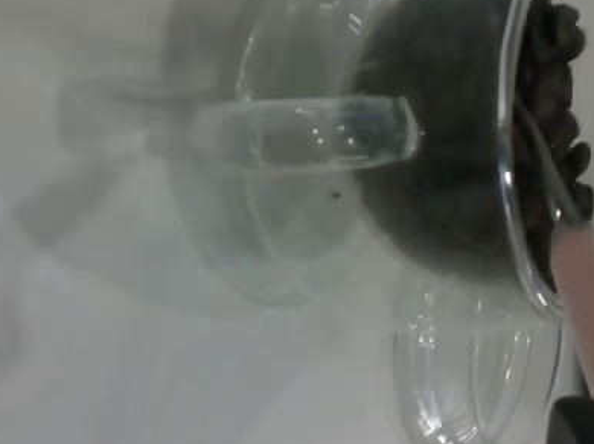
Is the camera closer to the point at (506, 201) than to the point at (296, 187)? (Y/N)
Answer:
Y
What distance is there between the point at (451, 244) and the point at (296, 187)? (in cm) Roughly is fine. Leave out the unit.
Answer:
7
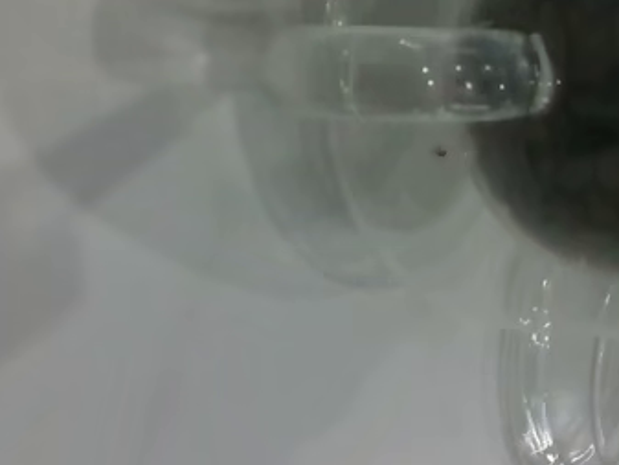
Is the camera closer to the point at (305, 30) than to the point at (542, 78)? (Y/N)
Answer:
N
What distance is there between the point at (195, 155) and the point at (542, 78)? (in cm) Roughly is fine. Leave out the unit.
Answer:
7
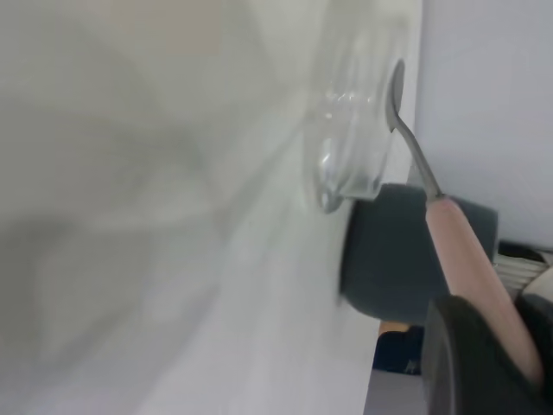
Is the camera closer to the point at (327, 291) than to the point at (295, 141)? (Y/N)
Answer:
N
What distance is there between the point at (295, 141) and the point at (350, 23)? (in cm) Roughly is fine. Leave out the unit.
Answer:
8
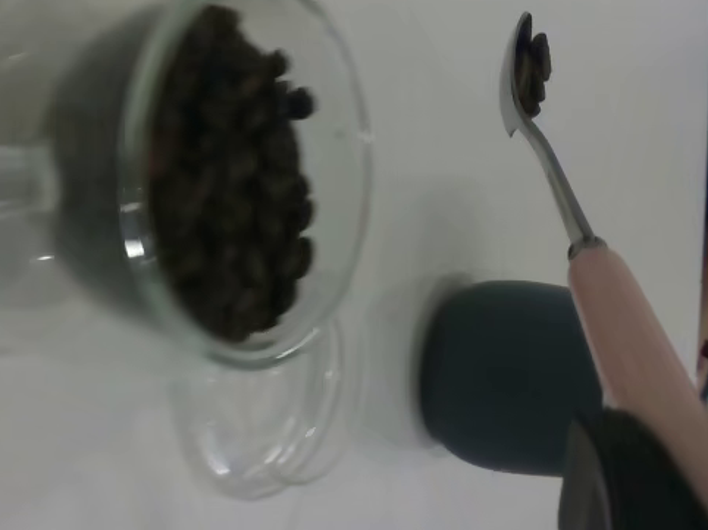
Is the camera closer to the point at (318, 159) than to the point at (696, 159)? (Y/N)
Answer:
Y
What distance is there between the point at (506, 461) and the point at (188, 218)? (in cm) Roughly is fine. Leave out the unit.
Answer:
27
